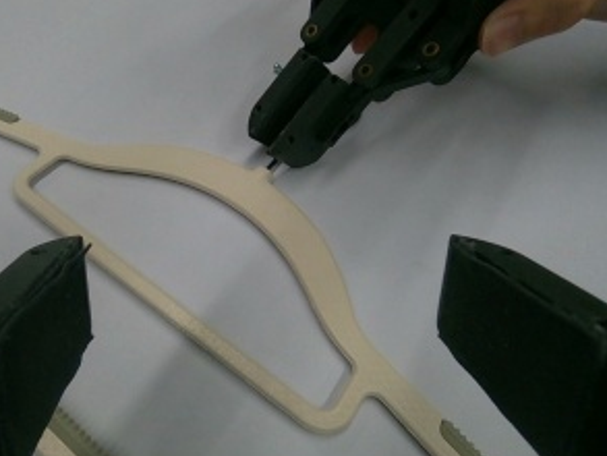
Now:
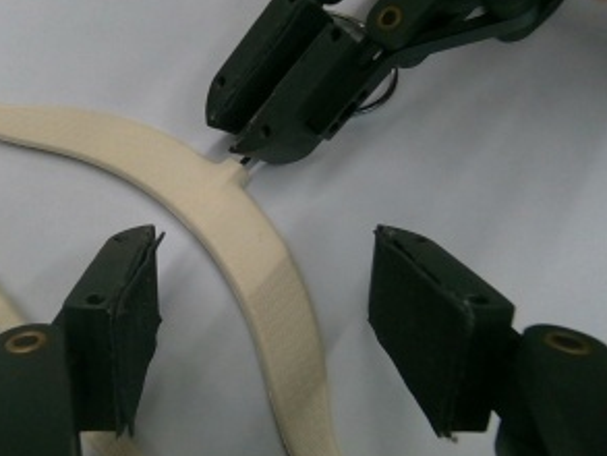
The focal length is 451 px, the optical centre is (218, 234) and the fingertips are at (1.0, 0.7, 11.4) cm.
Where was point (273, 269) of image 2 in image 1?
[301, 232]
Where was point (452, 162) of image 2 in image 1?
[419, 168]
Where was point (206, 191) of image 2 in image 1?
[247, 188]
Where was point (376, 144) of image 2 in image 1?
[365, 155]
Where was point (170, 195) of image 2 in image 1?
[224, 192]
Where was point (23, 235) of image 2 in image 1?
[130, 229]
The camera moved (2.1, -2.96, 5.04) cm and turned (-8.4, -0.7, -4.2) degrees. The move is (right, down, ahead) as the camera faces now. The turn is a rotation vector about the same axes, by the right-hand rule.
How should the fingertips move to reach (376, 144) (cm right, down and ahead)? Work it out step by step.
In image 1: (365, 155)
Lens distortion: small
Without the rotation = (365, 155) rotated by (8.4, 0.7, 4.2) degrees = (385, 96)
Parallax in y = 96 - 144 = -48 px
Pixels from centre = 96 - 234 = -138 px
Depth = (focal length · move down - pixels from centre · move ahead) / parallax = (451 · (-2.96) - (-138) · 5.04) / (-48) = (-1334.96 - (-695.52)) / (-48) = -639.44 / (-48) = 13.3 cm
Right of the camera = (x - centre x) · depth / focal length = (376 - 218) · 13.3 / 451 = 4.7 cm
Down from the camera = (y - centre y) · depth / focal length = (144 - 234) · 13.3 / 451 = -2.7 cm
Offset = (right, down, depth) - fingertips = (4.7, -2.7, 13.3) - (1.0, 0.7, 11.4) = (3.7, -3.4, 1.9) cm
Between the fingers? no
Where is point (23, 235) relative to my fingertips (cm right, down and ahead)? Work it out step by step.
In image 1: (130, 229)
Lens distortion: small
Without the rotation = (130, 229) rotated by (8.4, 0.7, 4.2) degrees = (138, 156)
Parallax in x = 138 - 23 = 115 px
Pixels from centre = 138 - 218 = -80 px
Depth = (focal length · move right - pixels from centre · move ahead) / parallax = (451 · 2.1 - (-80) · 5.04) / 115 = (947.1 - (-403.2)) / 115 = 1350.3 / 115 = 11.7 cm
Right of the camera = (x - centre x) · depth / focal length = (23 - 218) · 11.7 / 451 = -5.1 cm
Down from the camera = (y - centre y) · depth / focal length = (235 - 234) · 11.7 / 451 = 0.0 cm
Offset = (right, down, depth) - fingertips = (-5.1, 0.0, 11.7) - (1.0, 0.7, 11.4) = (-6.1, -0.7, 0.3) cm
Between the fingers? no
